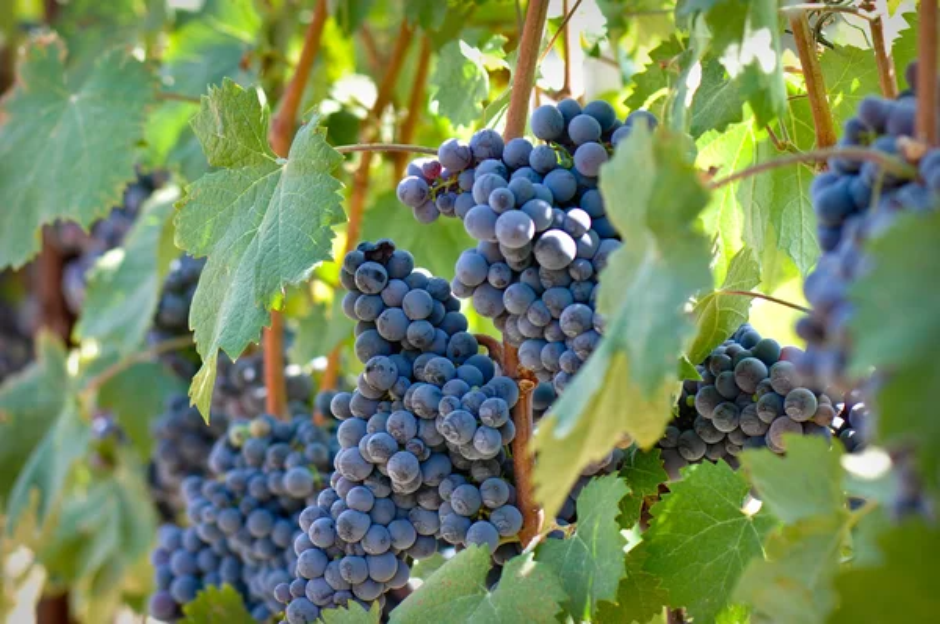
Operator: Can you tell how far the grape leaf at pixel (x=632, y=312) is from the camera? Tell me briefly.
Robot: 556 mm, roughly.
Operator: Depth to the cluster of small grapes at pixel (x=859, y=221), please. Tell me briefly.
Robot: Approximately 556 mm.
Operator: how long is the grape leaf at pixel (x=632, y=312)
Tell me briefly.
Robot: It's 139 mm long.
